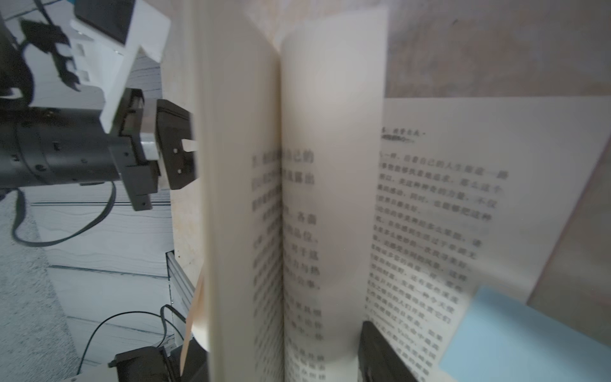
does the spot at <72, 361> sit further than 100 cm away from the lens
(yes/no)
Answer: No.
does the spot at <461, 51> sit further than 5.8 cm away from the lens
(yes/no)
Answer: Yes.
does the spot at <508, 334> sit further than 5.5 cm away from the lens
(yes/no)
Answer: Yes.
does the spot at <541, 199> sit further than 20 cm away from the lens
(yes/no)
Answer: No.
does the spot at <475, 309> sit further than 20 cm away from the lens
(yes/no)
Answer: No.
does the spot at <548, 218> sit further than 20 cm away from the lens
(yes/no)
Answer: No.
